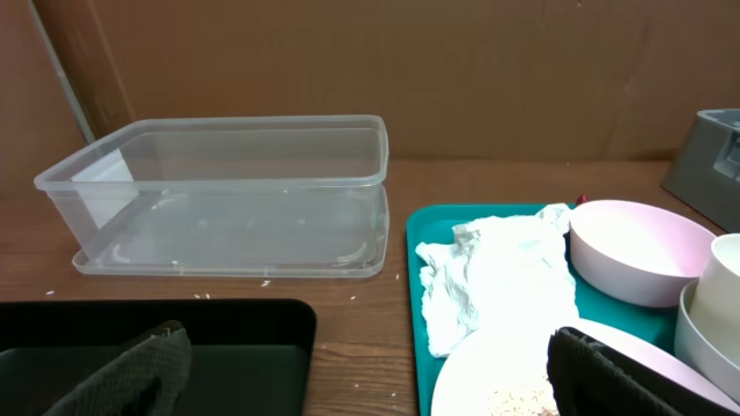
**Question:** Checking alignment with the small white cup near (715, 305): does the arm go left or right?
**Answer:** Hmm, right.

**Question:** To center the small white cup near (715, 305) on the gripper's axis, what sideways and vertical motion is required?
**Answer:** Move 223 millimetres right and 89 millimetres down.

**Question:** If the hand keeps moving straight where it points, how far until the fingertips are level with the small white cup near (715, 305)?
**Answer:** 119 millimetres from the fingertips.

